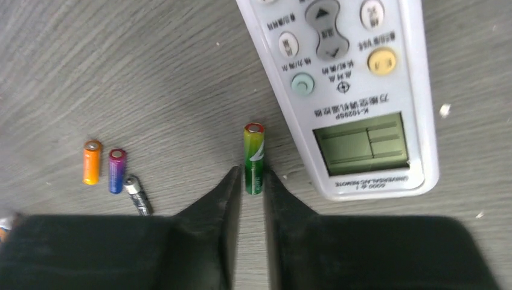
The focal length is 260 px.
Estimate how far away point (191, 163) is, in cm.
16.6
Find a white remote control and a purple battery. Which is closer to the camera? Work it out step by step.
White remote control: at (342, 51), depth ≈ 7.9 cm
Purple battery: at (118, 154), depth ≈ 17.7 cm
Compare the depths: 7.9 < 17.7
Closer: white remote control
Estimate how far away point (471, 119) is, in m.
0.100
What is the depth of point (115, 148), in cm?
18.2
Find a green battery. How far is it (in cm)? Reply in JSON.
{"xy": [253, 130], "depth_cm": 13.0}
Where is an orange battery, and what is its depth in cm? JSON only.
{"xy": [93, 145], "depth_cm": 18.0}
